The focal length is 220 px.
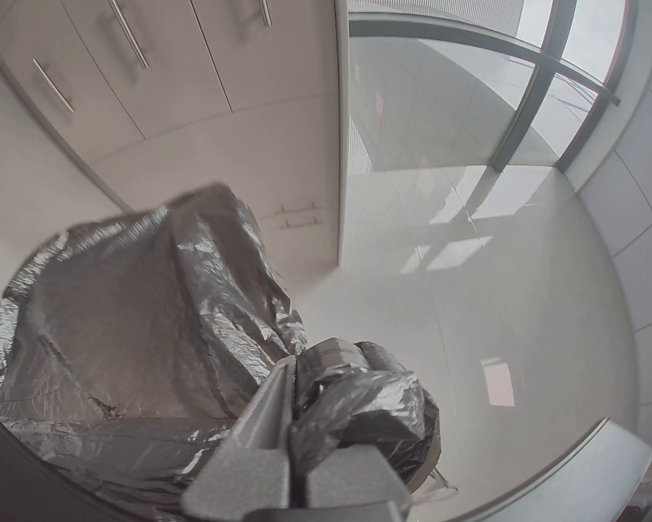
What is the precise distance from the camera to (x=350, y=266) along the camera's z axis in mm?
1066

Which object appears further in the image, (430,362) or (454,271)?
(454,271)

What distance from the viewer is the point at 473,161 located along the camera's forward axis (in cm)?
129.6

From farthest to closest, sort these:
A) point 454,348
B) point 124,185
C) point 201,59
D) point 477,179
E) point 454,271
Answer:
point 477,179 > point 454,271 > point 454,348 > point 124,185 > point 201,59

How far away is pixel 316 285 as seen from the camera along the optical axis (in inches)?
40.65

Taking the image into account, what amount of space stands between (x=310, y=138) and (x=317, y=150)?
0.133 ft

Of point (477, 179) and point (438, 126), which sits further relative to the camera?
point (477, 179)

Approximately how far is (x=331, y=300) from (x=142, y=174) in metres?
0.848

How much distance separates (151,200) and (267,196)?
14.18 inches

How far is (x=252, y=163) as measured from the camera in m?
0.503

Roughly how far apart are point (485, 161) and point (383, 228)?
3.130 ft

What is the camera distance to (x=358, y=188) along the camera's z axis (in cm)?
128.5

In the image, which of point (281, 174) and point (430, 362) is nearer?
point (281, 174)

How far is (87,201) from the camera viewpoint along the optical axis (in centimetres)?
43.9

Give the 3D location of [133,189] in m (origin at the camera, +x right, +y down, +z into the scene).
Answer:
(-0.544, -0.201, 0.478)

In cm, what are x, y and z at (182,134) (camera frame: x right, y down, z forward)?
(-30.7, -27.8, 38.3)

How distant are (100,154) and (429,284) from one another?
1.279 meters

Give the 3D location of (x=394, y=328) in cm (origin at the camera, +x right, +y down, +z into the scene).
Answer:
(29.2, 28.5, 93.0)

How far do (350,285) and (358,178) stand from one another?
26.50 inches

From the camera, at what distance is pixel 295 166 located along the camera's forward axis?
536mm

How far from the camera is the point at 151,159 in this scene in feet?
1.363

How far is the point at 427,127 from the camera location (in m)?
1.034

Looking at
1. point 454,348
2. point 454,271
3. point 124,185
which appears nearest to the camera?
point 124,185
